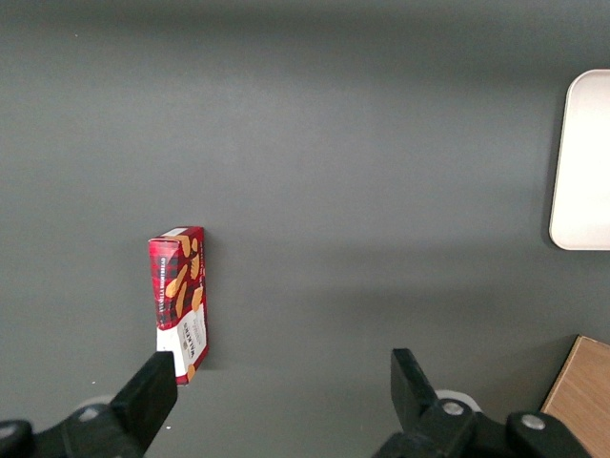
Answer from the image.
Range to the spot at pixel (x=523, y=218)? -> The range from the camera to the spot at pixel (x=523, y=218) is 54.7 centimeters.
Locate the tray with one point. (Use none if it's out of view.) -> (x=581, y=162)
